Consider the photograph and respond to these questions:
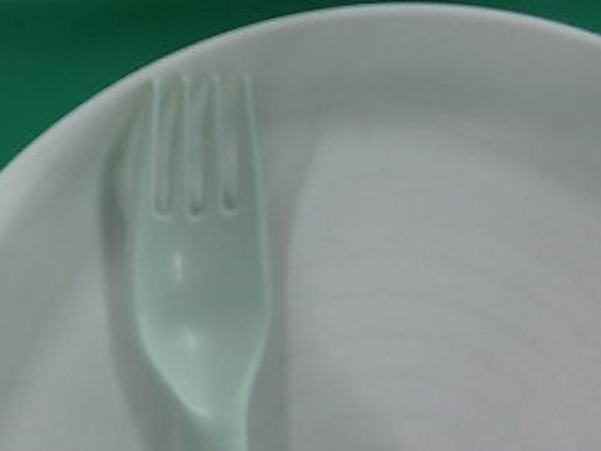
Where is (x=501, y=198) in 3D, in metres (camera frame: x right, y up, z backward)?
(0.036, 0.005, -0.159)

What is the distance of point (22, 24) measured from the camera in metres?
0.15

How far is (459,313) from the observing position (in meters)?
0.16

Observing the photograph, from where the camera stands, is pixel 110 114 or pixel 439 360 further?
pixel 439 360

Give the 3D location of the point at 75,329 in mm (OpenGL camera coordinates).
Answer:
(-40, -19, -150)

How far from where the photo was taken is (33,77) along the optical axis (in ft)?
0.51

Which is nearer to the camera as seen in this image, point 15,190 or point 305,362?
point 15,190

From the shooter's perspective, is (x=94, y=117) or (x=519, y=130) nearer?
(x=94, y=117)

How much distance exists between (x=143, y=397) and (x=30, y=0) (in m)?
0.08

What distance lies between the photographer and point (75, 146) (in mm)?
135

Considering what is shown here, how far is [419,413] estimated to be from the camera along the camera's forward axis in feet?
0.52

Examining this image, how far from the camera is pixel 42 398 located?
0.492ft

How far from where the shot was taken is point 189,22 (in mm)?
157

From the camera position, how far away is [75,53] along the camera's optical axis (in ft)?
0.51

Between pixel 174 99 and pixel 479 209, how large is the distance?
60 millimetres

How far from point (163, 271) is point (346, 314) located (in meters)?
0.03

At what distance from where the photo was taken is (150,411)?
0.500ft

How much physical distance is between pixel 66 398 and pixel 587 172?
10.2 centimetres

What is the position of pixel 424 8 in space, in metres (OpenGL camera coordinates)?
(0.020, 0.036, -0.140)

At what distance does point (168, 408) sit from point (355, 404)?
3.4 centimetres

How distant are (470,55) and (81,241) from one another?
74 mm
